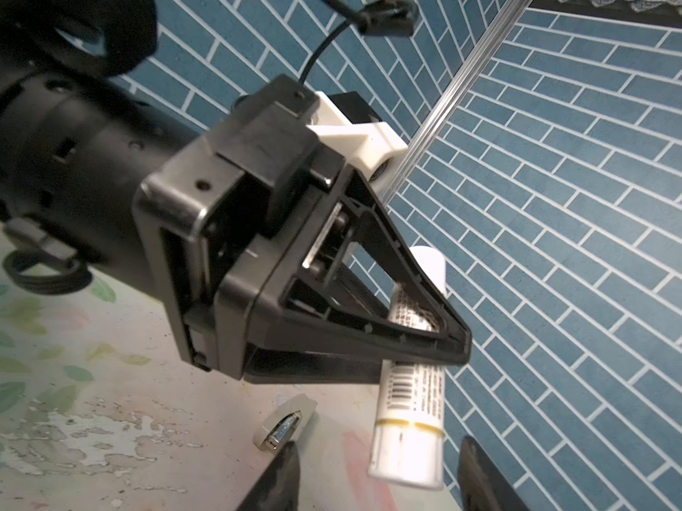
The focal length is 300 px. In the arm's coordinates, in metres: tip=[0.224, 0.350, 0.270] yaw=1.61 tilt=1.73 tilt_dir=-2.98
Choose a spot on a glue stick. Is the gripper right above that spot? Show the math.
Glue stick: at (407, 441)
Where the gripper would land: below the picture
Offset right in the picture: about 0.009 m
Offset up in the picture: about 0.004 m
Picture right, in the arm's axes = (cos(yaw), sin(yaw)) = (cos(1.61), sin(1.61)) = (-0.039, 0.999)
Picture up, in the arm's axes = (-sin(yaw), cos(yaw)) = (-0.999, -0.039)
Move = offset right * picture right + offset up * picture up = 0.009 * (-0.039, 0.999) + 0.004 * (-0.999, -0.039) = (-0.004, 0.009) m
Target = tip + move = (0.224, 0.350) + (-0.004, 0.009) = (0.220, 0.359) m
Distance to move = sqrt((-0.004)^2 + 0.009^2) = 0.010 m
Lined up (within 0.02 m)? 0.010 < 0.02, so yes
